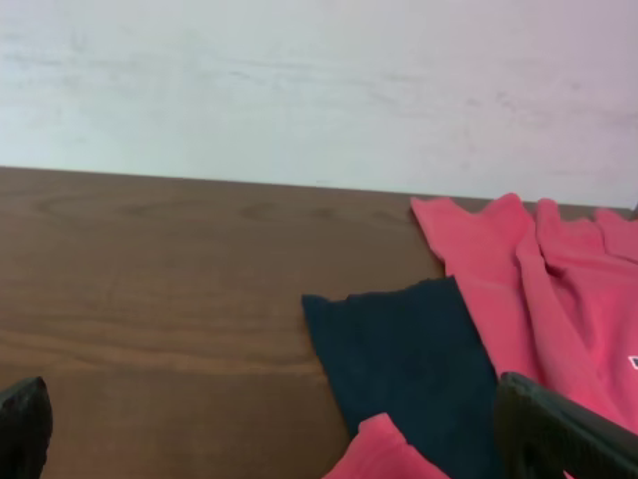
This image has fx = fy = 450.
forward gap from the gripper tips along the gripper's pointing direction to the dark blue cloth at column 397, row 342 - 8.7 inches
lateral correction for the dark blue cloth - right: 4.0 inches
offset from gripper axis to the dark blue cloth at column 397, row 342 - right: 4.0 inches and down: 5.7 inches
